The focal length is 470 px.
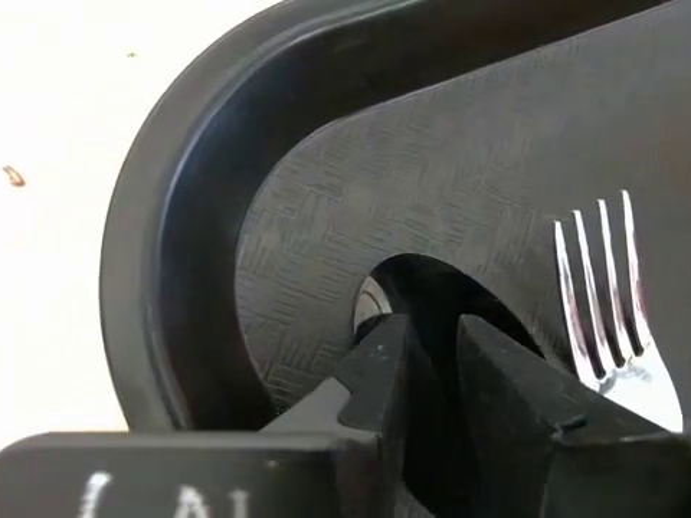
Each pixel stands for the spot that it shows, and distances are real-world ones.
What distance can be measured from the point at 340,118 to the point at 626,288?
8.8cm

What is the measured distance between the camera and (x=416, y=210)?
0.118 m

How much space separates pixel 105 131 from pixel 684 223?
0.154m

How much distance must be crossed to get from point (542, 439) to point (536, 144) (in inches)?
3.51

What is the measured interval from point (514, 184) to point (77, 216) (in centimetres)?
10.8

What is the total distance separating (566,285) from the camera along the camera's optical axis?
0.117 meters

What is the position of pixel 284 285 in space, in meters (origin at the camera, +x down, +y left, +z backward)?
(0.006, 0.014, -0.112)

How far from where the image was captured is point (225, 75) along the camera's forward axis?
9.9 centimetres

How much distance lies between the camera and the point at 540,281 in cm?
11.7

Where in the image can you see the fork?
(616, 311)

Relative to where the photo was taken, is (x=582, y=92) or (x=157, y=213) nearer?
(x=157, y=213)

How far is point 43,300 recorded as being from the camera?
0.110 metres

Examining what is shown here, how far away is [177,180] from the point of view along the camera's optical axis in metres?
0.096

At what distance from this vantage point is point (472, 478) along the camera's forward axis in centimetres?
10.5

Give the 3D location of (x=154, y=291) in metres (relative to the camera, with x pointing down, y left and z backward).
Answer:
(0.006, 0.036, -0.092)

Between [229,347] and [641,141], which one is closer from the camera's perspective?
[229,347]

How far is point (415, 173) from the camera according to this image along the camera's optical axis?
0.391 feet
